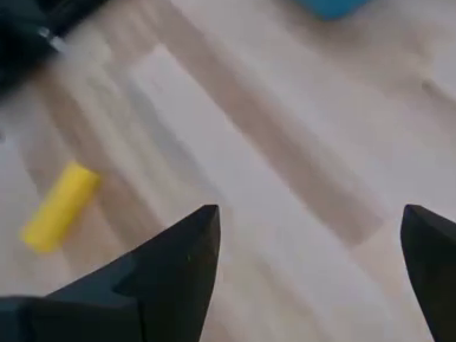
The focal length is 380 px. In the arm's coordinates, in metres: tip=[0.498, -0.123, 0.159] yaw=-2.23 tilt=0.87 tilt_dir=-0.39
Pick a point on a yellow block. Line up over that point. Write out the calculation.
Yellow block: at (43, 233)
Spot straight below the gripper: (365, 294)
Offset right in the image ≈ -0.251 m
Offset up in the image ≈ 0.052 m
Image right, in the arm's axes = (cos(yaw), sin(yaw)) = (cos(-2.23), sin(-2.23)) = (-0.612, -0.790)
Image up, in the arm's axes = (-sin(yaw), cos(yaw)) = (0.790, -0.612)
Move = offset right × image right + offset up × image up = -0.251 × (-0.612, -0.790) + 0.052 × (0.790, -0.612) = (0.195, 0.166) m
Target = tip + move = (0.498, -0.123) + (0.195, 0.166) = (0.693, 0.043) m
Distance to move = √(0.195² + 0.166²) = 0.256 m
Already lined up (within 0.02 m)? 0.256 ≥ 0.02, so no
